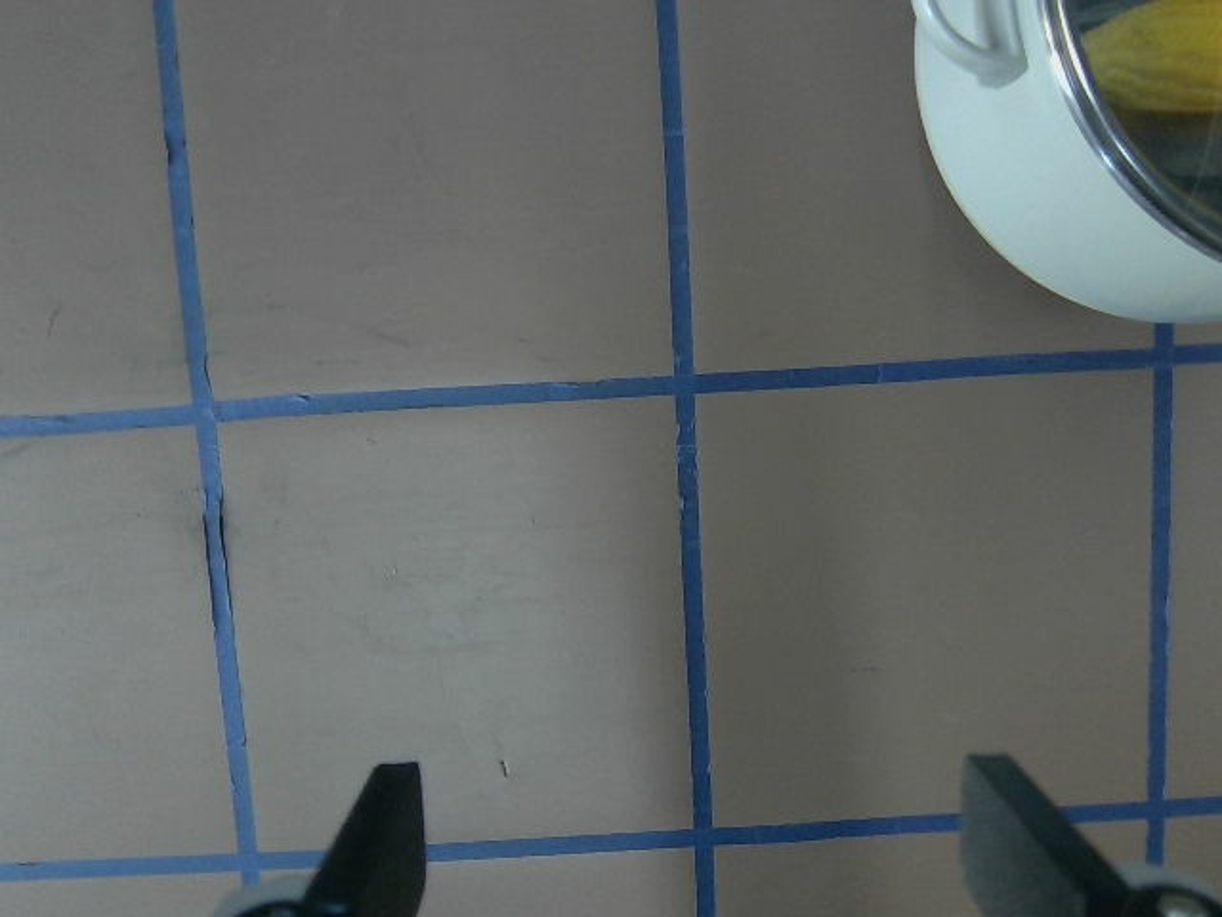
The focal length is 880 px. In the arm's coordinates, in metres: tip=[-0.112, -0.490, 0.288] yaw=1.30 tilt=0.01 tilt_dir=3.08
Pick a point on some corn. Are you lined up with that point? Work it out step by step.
Corn: at (1156, 58)
Spot straight below the gripper: (642, 523)
Error right in the image ≈ 0.198 m
Error up in the image ≈ 0.195 m
Image right, in the arm's axes = (cos(yaw), sin(yaw)) = (cos(1.30), sin(1.30)) = (0.267, 0.964)
Image up, in the arm's axes = (-sin(yaw), cos(yaw)) = (-0.964, 0.267)
Move = error right × image right + error up × image up = 0.198 × (0.267, 0.964) + 0.195 × (-0.964, 0.267) = (-0.135, 0.243) m
Target = tip + move = (-0.112, -0.490) + (-0.135, 0.243) = (-0.247, -0.247) m
Length of the move = √((-0.135)² + 0.243²) = 0.278 m
Lined up (within 0.02 m)? 0.278 ≥ 0.02, so no
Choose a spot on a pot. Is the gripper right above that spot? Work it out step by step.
Pot: at (1075, 132)
Spot straight below the gripper: (642, 523)
Error right in the image ≈ 0.146 m
Error up in the image ≈ 0.156 m
Image right, in the arm's axes = (cos(yaw), sin(yaw)) = (cos(1.30), sin(1.30)) = (0.267, 0.964)
Image up, in the arm's axes = (-sin(yaw), cos(yaw)) = (-0.964, 0.267)
Move = error right × image right + error up × image up = 0.146 × (0.267, 0.964) + 0.156 × (-0.964, 0.267) = (-0.111, 0.182) m
Target = tip + move = (-0.112, -0.490) + (-0.111, 0.182) = (-0.223, -0.308) m
Length of the move = √((-0.111)² + 0.182²) = 0.213 m
Lined up (within 0.02 m)? 0.213 ≥ 0.02, so no
